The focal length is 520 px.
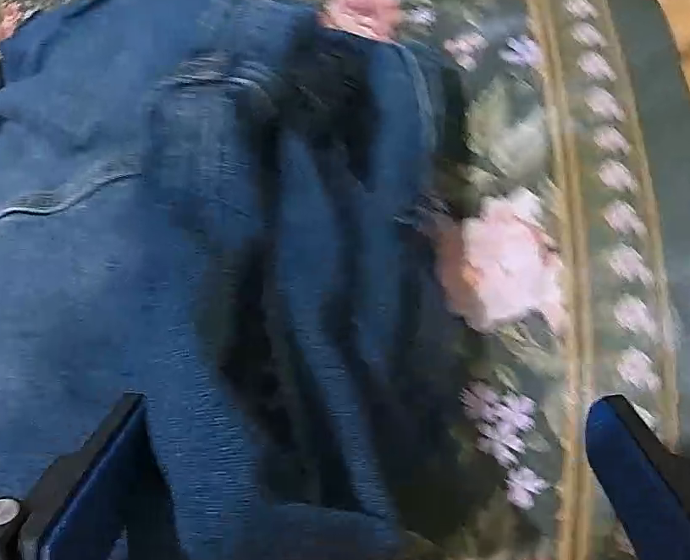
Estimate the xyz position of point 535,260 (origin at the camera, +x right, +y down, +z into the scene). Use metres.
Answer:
(0.070, -0.007, 0.183)

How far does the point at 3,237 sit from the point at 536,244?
0.698ft

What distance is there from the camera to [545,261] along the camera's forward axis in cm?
18.0

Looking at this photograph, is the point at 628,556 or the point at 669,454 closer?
the point at 669,454

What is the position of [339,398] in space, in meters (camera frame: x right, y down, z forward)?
(-0.002, 0.031, 0.132)

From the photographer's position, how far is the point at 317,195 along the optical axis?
0.150m

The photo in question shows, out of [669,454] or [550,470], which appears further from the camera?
[550,470]

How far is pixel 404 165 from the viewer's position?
18.3 cm

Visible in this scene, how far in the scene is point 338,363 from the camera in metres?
0.134

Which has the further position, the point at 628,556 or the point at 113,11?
the point at 113,11

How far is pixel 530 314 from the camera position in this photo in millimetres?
176

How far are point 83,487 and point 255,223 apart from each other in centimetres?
8.4

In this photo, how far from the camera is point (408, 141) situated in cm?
18.9

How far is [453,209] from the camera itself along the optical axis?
21.0cm

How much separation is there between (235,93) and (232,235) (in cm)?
4.2

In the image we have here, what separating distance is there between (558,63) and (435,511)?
184 millimetres

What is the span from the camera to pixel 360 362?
0.141 metres
